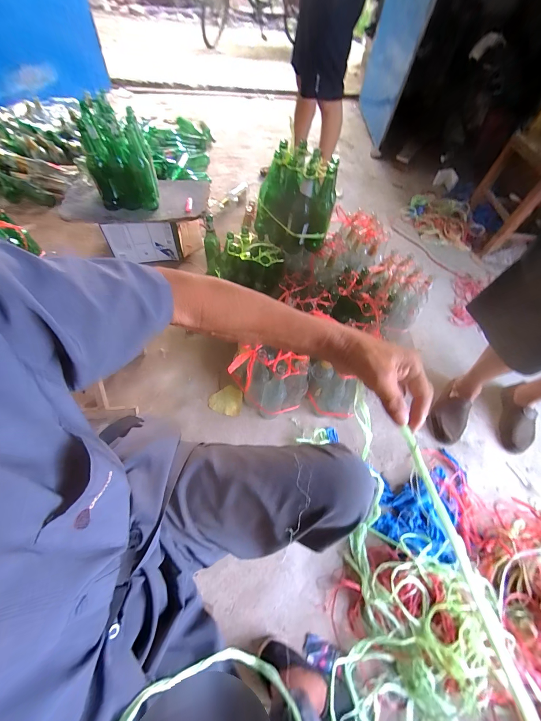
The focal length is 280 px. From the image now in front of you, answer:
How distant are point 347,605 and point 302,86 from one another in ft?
6.444

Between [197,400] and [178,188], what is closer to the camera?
[197,400]

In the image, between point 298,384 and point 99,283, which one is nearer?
point 99,283

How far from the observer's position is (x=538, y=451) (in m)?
0.903

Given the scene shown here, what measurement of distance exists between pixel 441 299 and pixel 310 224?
2.457 feet

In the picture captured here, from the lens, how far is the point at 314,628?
63.1 centimetres

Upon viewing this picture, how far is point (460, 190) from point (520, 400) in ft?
5.355

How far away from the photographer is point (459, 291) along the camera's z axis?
1315mm

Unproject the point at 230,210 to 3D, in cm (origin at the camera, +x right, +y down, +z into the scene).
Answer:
(-21.6, -79.7, 147.3)

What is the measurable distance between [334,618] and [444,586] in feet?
0.872

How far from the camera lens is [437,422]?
3.029 ft

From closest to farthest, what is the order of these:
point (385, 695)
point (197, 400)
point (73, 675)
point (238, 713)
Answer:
1. point (73, 675)
2. point (238, 713)
3. point (385, 695)
4. point (197, 400)

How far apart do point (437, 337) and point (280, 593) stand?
1.084 m

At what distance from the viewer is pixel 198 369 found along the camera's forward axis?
1006 millimetres

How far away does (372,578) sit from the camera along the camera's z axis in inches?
26.06

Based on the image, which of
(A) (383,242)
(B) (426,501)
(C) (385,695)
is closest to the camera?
(C) (385,695)

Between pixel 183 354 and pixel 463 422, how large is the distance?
0.961 m

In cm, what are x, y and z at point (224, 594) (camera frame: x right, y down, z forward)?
(-11.0, 56.1, 66.0)

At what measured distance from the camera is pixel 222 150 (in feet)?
5.390

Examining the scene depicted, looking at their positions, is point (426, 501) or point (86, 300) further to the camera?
point (426, 501)

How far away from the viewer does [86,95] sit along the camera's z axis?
1367mm

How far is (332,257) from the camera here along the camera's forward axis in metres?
1.017

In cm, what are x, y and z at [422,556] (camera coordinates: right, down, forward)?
(37.0, 47.7, 67.1)
